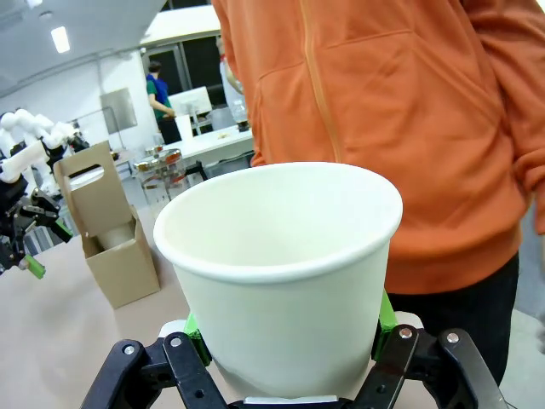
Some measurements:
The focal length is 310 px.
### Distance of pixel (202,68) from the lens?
6.05 m

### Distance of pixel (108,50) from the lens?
4.81 m

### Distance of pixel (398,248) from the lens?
0.29 m

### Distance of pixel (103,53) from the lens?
4.84 m

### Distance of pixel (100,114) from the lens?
5.22 m

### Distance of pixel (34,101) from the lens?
4.34 m

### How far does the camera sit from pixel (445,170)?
0.24 m

